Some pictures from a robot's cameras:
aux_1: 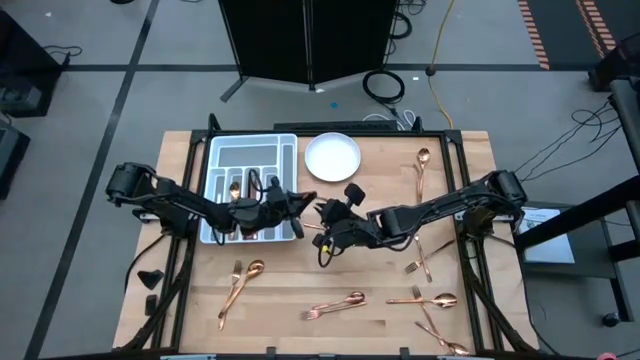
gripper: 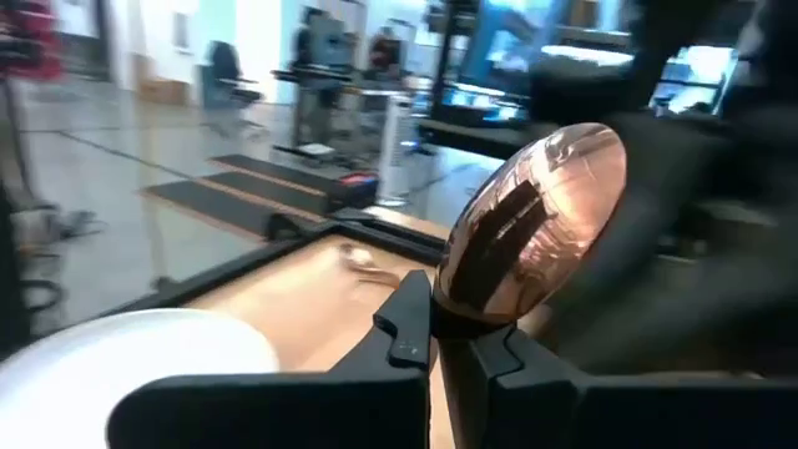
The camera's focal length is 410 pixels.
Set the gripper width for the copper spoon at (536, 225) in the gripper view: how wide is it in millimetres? The copper spoon at (536, 225) in the gripper view: about 23 mm.
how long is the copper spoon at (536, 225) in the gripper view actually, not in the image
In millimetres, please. That's around 47 mm.
